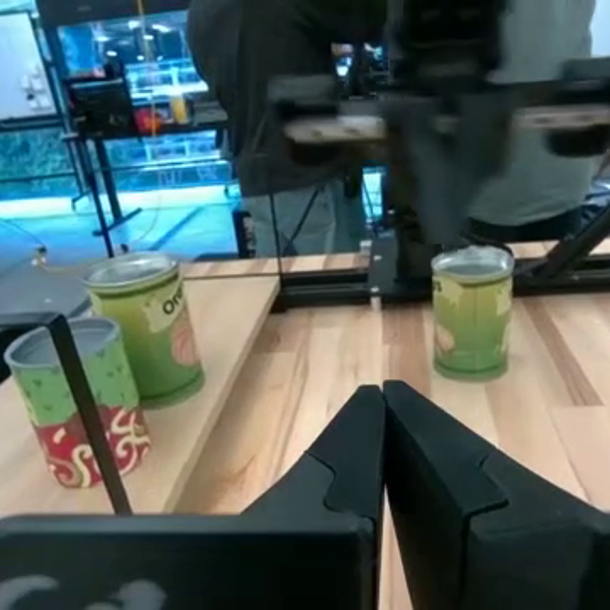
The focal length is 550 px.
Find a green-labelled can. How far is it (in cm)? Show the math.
Pixel: (475, 270)
Edges: (472, 248), (472, 380)
Apparent size = 380 - 248 = 132 px
Actual size: about 11.5 cm
Distance = focal length * actual size / apparent size = 550 * 11.5 / 132 = 47.9 cm
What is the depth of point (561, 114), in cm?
28.6
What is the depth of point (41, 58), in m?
3.52
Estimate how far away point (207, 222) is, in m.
3.75
